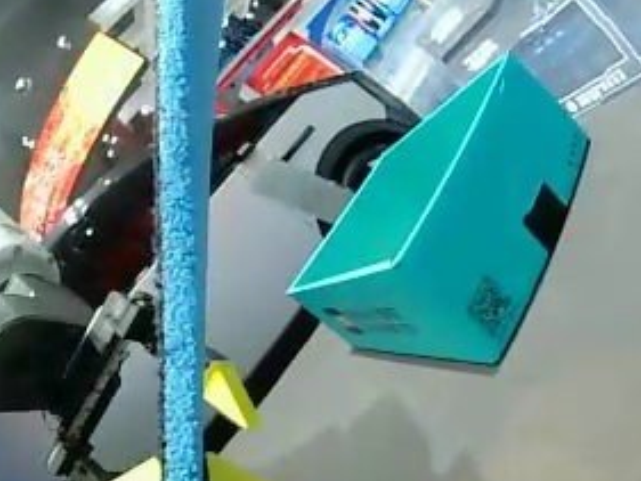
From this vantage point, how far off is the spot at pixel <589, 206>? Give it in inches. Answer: The camera is 17.3 in from the spot at pixel <589, 206>.
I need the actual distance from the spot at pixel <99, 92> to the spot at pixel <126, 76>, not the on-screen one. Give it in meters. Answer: Best guess: 0.464 m.
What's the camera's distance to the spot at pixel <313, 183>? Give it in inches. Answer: The camera is 33.9 in from the spot at pixel <313, 183>.
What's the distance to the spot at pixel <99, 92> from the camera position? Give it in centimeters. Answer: Depth: 618.4 cm.
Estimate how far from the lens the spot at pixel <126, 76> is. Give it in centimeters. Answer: That's 633.1 cm.
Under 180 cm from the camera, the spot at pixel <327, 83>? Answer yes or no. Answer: No
